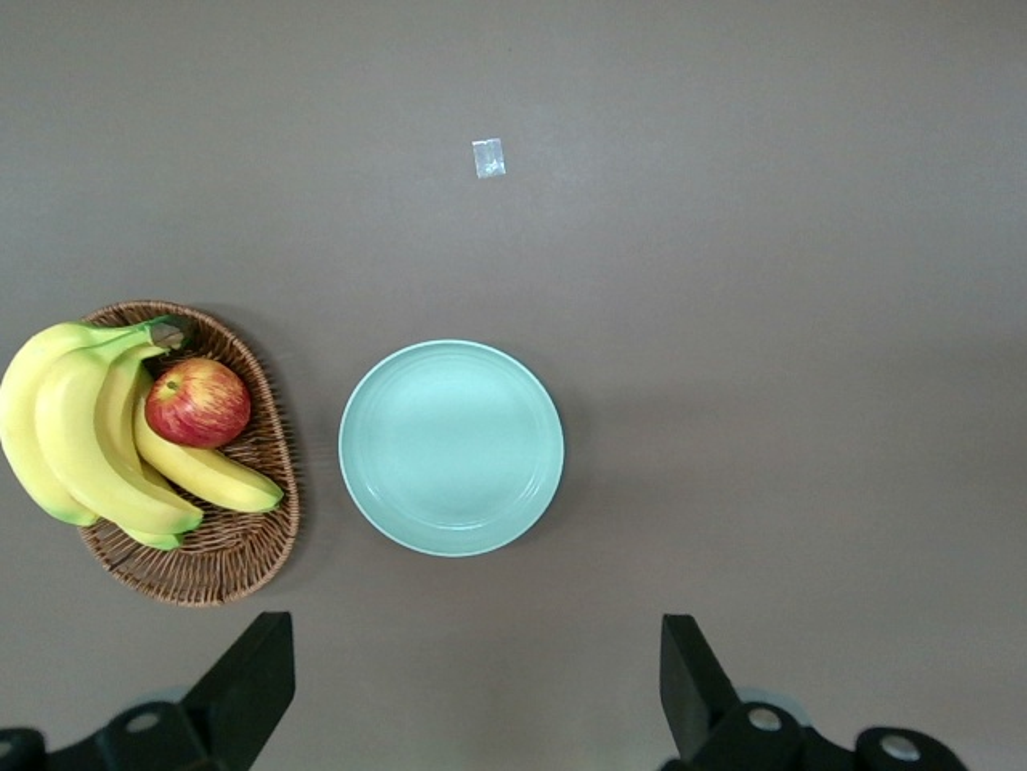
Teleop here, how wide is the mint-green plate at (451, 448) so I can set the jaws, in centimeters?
20.0 centimeters
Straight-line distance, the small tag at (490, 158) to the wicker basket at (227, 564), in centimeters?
44.1 centimeters
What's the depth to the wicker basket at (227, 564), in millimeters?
581 millimeters
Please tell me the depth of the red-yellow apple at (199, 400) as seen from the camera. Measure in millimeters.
493 millimeters
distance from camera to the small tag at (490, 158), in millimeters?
522 millimeters
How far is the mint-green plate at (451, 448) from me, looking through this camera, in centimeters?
56.6 centimeters
